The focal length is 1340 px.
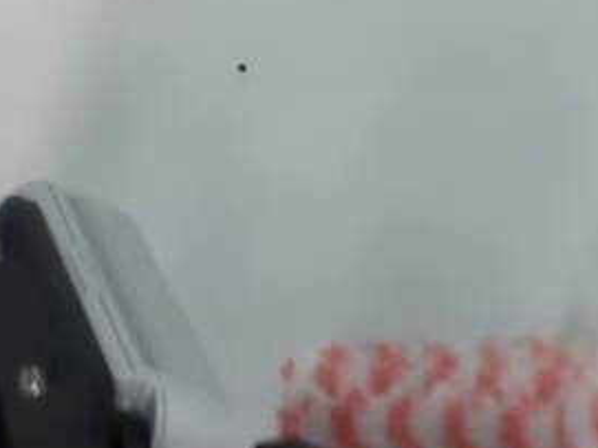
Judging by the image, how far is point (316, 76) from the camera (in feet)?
1.271

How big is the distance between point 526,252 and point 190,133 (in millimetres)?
108

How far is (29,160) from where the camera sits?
41.8 centimetres

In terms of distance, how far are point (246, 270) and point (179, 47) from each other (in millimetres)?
74

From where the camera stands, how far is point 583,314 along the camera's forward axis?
345mm

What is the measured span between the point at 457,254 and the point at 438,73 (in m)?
0.052

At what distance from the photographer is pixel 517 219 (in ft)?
1.170

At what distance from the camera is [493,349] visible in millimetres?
345

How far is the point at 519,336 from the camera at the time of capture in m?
0.349

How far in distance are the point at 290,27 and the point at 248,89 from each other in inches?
0.86

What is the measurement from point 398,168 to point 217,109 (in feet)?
0.198

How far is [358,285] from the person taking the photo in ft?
1.208

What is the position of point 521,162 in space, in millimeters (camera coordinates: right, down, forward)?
(60, -17, 360)

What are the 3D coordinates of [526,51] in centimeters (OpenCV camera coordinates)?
(6.2, -4.7, 36.6)

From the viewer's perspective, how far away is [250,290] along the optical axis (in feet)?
1.245

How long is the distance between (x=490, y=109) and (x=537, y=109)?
0.013m

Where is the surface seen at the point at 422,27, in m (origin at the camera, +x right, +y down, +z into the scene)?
(0.035, -0.055, 0.379)

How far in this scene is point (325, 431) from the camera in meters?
0.344
